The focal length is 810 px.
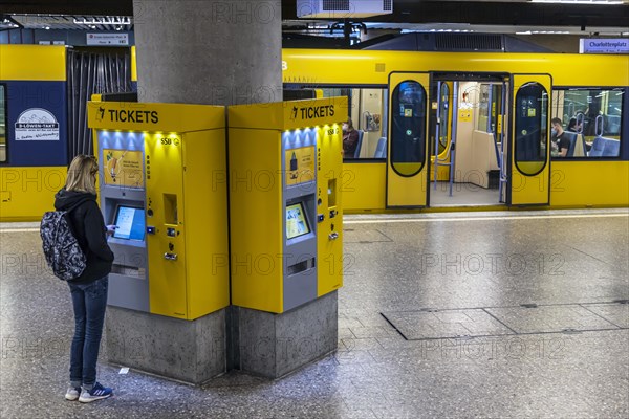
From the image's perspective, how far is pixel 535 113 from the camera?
13039mm

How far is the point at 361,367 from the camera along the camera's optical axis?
6.17 meters

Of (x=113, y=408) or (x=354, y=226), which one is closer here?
(x=113, y=408)

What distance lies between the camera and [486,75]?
1283 centimetres

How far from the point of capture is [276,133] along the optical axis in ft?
18.5

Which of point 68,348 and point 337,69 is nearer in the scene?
point 68,348

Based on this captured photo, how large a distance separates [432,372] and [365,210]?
6674mm

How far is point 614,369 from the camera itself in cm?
616

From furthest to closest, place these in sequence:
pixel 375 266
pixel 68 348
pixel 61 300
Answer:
pixel 375 266
pixel 61 300
pixel 68 348

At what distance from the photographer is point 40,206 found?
456 inches

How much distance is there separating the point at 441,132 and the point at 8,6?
28.3 ft

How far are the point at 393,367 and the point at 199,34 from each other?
9.39 feet

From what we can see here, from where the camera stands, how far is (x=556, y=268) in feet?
30.6

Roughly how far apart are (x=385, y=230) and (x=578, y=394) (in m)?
5.80

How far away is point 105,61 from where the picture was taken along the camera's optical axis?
11844 mm

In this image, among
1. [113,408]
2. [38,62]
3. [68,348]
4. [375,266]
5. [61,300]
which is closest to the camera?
[113,408]

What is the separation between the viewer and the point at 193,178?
5602mm

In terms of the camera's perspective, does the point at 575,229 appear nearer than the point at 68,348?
No

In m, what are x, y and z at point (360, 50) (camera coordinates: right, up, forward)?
(0.69, 2.40, 12.22)

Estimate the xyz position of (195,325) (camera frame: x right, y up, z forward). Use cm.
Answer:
(-85, -82, 575)

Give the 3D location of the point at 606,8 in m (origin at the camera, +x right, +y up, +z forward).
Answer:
(5.47, 3.76, 15.19)

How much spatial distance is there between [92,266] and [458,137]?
1198 cm

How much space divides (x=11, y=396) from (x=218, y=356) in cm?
145
